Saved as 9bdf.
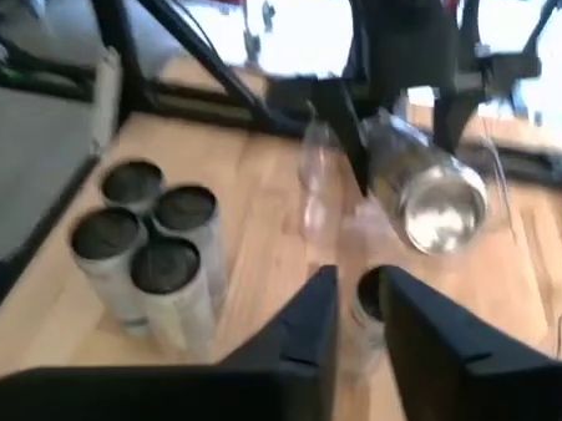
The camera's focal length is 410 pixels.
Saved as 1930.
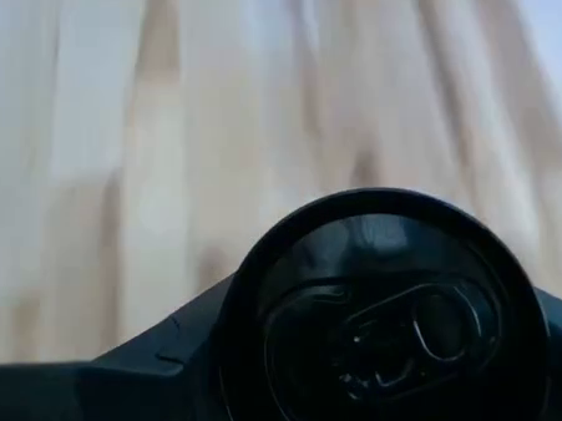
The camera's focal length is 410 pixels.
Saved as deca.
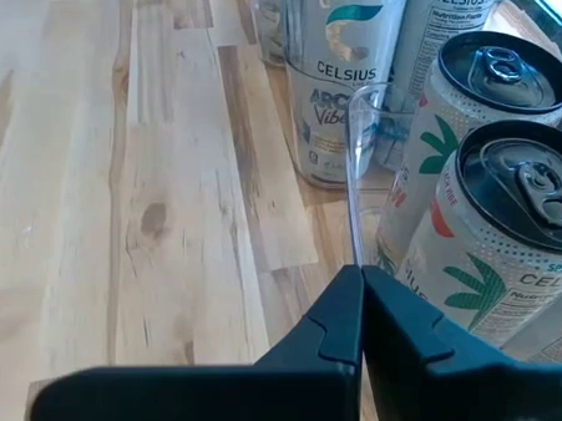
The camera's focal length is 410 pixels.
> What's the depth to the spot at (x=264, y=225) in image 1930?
Approximately 0.256 metres.
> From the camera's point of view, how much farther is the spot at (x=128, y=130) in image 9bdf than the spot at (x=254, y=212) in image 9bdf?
The spot at (x=128, y=130) in image 9bdf is 0.091 metres farther back.
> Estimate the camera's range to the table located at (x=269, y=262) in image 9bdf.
I'd estimate 0.513 metres.
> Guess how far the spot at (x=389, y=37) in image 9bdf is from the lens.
Its depth is about 0.239 metres.
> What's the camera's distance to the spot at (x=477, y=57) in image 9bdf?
Around 0.254 metres.
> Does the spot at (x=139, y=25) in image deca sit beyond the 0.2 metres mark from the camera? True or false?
true
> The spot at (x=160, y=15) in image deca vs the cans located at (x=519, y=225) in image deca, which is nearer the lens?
The cans located at (x=519, y=225) in image deca is the nearer one.
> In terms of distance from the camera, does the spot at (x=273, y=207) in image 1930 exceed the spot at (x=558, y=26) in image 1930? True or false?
false
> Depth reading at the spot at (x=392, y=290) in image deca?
Close to 0.085 metres.
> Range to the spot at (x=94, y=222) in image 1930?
About 0.260 metres.
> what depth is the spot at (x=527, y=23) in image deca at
Depth: 0.493 metres.
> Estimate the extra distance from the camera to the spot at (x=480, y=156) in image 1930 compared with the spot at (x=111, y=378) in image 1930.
The spot at (x=480, y=156) in image 1930 sits 0.220 metres further back.
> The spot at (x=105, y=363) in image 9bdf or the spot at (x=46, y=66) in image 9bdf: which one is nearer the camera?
The spot at (x=105, y=363) in image 9bdf is closer to the camera.
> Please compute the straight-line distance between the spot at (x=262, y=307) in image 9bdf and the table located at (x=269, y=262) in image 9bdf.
Looks like 0.062 metres.
